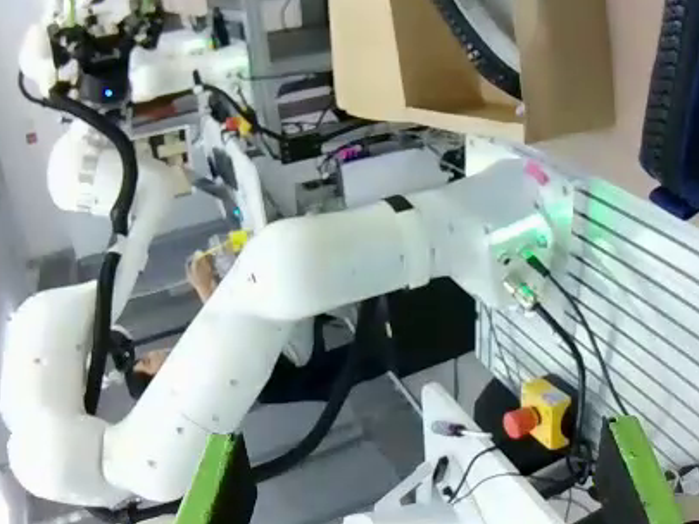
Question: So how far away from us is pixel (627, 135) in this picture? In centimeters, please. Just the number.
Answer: 37.9

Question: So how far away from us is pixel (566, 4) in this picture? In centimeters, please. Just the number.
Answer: 34.2

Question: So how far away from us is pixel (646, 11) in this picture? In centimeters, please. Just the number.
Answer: 32.7

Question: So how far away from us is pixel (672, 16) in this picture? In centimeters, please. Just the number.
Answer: 23.1

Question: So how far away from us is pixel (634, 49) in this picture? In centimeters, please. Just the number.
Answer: 34.6

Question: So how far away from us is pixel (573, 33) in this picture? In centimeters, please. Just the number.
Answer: 35.0

